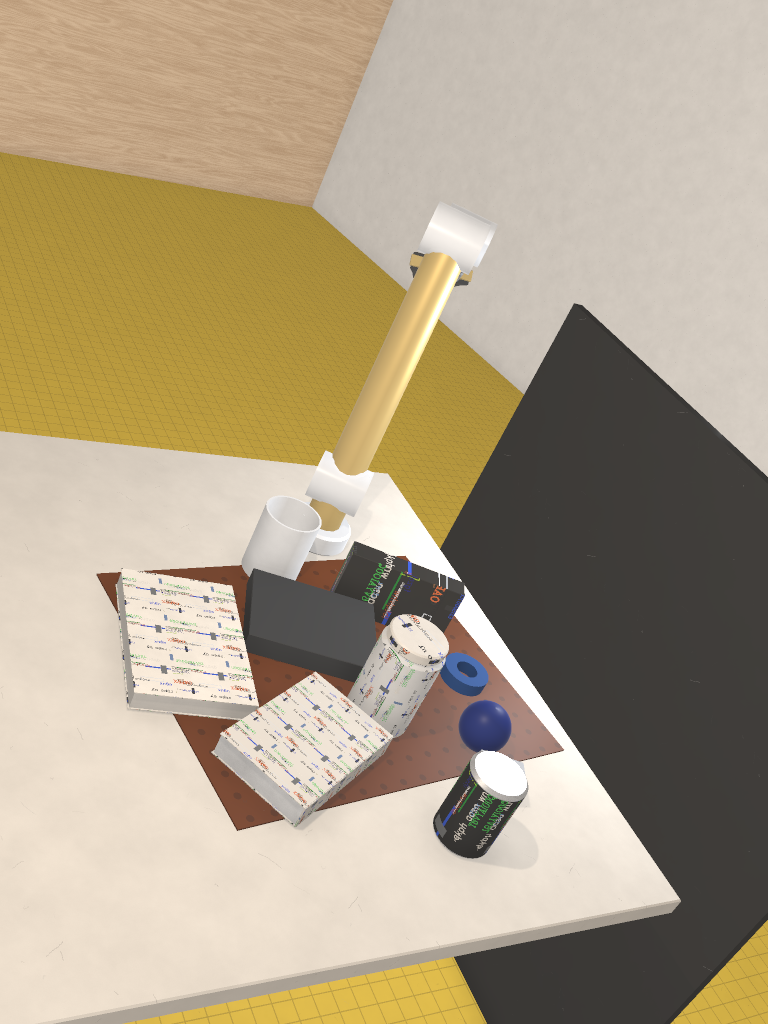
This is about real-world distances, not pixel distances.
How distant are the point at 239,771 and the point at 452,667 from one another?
1.328 feet

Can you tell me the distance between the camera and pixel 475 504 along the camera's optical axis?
2089 mm

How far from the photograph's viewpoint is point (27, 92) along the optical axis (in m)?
4.325

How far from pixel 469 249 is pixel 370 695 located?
631 millimetres

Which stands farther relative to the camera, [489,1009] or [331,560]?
[489,1009]

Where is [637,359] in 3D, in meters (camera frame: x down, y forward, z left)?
(-0.251, 1.782, -0.417)

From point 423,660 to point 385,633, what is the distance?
0.206ft

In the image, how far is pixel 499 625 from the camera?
2006 mm

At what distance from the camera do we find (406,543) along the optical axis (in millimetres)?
1788

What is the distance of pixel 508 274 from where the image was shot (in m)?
4.633

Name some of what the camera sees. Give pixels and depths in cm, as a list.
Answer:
- can (480, 804): 121.8 cm
- mug (280, 540): 149.0 cm

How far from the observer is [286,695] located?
1.313 meters

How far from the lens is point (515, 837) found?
4.350ft

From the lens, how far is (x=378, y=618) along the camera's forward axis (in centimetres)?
156.5

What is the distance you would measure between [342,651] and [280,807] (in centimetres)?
27.8

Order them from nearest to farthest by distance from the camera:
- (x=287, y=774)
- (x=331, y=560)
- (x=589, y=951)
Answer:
(x=287, y=774), (x=331, y=560), (x=589, y=951)

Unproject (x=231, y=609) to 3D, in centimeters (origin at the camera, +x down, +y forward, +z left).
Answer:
(12.7, 141.2, 19.9)

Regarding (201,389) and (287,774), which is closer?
(287,774)
